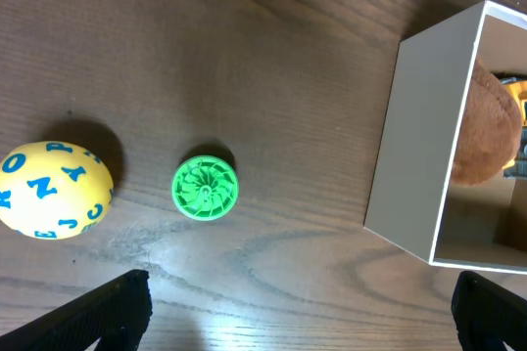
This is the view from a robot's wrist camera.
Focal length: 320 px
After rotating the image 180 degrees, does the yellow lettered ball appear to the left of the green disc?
no
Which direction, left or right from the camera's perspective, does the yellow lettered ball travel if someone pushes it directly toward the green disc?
right
